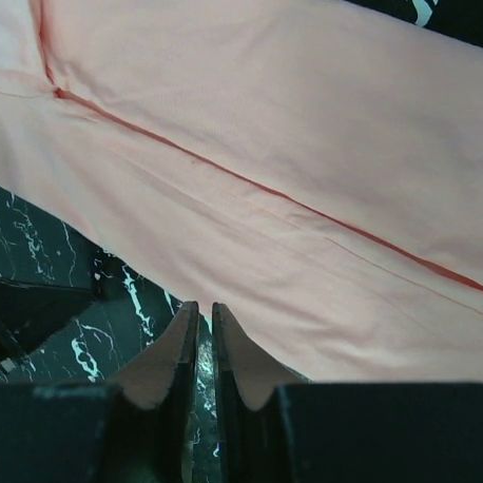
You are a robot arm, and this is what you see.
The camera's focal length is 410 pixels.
Figure out whether the pink cloth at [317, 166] lies left or right of the hand. Right.
Along the approach direction, how far must the gripper still advance to reach the pink cloth? 13.0 cm.
